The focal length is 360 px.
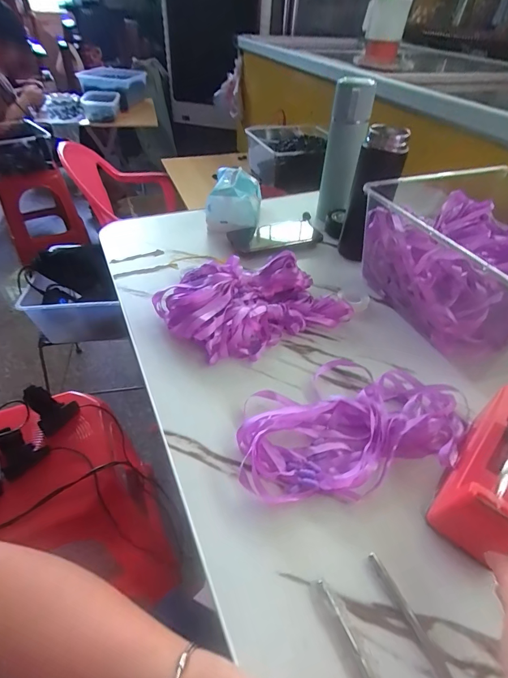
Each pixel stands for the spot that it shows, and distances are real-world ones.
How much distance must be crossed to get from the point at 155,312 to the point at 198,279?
7.7 centimetres

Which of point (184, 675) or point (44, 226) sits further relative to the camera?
point (44, 226)

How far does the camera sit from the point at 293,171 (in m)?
1.202

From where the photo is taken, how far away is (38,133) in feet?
4.877

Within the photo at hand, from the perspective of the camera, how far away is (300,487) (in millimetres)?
333

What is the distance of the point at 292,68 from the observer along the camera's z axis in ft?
5.787

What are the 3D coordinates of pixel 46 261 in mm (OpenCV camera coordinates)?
(-559, -208, 964)

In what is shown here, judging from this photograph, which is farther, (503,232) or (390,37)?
(390,37)

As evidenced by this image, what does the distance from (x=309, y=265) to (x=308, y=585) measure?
459 millimetres

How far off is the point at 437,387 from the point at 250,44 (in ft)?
6.722

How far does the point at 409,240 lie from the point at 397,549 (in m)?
0.377

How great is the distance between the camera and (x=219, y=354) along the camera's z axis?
44.7 cm

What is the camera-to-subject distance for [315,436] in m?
0.375

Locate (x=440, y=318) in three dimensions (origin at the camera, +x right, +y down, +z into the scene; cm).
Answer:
(23.9, -2.6, 45.7)

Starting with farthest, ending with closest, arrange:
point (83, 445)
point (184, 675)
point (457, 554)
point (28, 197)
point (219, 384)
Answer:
point (28, 197) → point (83, 445) → point (219, 384) → point (457, 554) → point (184, 675)

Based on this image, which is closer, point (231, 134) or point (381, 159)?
point (381, 159)

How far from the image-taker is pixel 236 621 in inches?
10.54

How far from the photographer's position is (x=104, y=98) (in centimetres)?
185.6

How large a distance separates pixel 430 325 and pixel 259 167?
115.1cm

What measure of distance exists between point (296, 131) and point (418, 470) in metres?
1.433

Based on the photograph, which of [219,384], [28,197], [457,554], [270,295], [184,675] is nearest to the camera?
[184,675]

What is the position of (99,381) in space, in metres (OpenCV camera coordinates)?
(-0.580, 0.159, 1.343)

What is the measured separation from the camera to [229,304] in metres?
0.477
